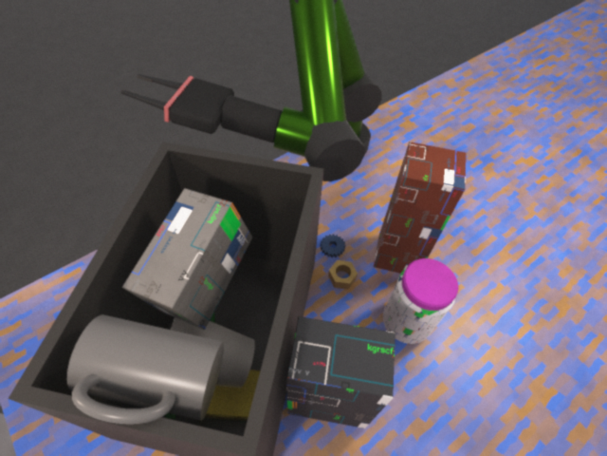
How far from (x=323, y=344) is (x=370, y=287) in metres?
0.245

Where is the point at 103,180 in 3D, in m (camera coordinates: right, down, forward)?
(-0.918, -0.216, 1.813)

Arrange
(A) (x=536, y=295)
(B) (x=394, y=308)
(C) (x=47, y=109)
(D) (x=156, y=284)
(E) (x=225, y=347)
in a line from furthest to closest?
(C) (x=47, y=109)
(A) (x=536, y=295)
(B) (x=394, y=308)
(E) (x=225, y=347)
(D) (x=156, y=284)

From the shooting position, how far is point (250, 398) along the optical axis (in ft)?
1.617

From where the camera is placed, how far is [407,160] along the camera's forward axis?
18.96 inches

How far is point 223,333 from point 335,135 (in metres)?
0.283

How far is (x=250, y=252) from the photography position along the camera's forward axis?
62.9cm

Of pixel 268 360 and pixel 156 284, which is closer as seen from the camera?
pixel 268 360

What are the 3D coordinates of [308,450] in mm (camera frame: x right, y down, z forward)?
(6, 275, 487)

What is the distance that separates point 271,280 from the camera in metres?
0.618

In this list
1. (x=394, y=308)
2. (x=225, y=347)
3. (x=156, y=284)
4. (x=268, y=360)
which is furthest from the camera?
(x=394, y=308)

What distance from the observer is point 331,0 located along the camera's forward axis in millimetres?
505

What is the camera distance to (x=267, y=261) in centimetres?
63.8

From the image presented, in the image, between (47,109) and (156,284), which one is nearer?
(156,284)

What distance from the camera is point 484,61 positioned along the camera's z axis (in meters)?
0.995

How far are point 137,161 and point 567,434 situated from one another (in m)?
1.878

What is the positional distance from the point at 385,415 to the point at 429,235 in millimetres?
244

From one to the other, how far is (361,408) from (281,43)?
99.28 inches

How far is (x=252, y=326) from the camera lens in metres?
0.574

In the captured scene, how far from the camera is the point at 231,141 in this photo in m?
1.989

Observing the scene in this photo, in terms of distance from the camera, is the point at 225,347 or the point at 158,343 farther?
the point at 225,347

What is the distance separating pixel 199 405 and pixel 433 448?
12.85 inches

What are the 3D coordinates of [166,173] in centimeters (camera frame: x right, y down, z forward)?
(-16.7, -6.6, 48.0)
